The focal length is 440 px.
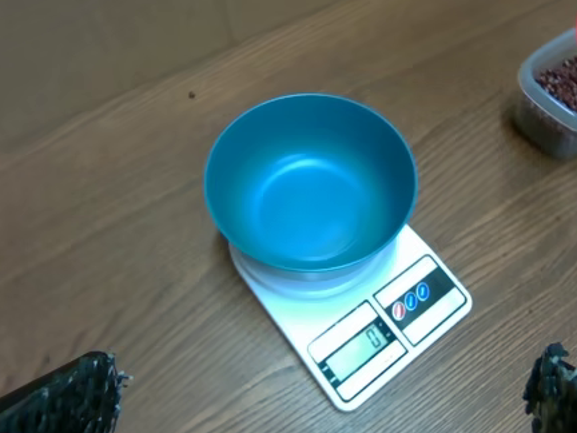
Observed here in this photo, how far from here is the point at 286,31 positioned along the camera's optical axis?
0.582 meters

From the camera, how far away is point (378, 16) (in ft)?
1.941

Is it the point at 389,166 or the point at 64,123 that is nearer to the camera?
the point at 389,166

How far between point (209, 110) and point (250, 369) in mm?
299

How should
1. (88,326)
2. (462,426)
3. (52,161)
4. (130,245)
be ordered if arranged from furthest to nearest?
(52,161)
(130,245)
(88,326)
(462,426)

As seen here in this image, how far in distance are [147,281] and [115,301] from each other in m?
0.032

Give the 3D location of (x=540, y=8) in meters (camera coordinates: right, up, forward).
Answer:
(0.361, 0.298, 0.590)

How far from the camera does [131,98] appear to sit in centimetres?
53.3

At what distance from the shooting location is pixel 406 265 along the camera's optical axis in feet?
1.254

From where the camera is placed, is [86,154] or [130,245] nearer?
[130,245]

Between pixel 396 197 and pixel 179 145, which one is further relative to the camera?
pixel 179 145

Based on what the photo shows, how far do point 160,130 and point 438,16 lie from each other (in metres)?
0.403

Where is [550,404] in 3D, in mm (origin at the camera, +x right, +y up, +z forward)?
(55, -39, 85)

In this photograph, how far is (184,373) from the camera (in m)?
0.370

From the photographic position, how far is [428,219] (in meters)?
0.429

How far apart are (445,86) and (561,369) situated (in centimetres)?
49.9

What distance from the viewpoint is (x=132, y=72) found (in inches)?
20.63

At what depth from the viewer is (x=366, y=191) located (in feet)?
1.301

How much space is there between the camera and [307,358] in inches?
13.78

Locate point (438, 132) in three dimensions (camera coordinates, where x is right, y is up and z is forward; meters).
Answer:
(0.172, 0.096, 0.484)

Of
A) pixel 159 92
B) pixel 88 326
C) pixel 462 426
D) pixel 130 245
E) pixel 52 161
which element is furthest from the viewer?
pixel 159 92

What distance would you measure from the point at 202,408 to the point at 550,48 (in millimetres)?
498

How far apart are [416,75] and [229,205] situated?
31.2 cm
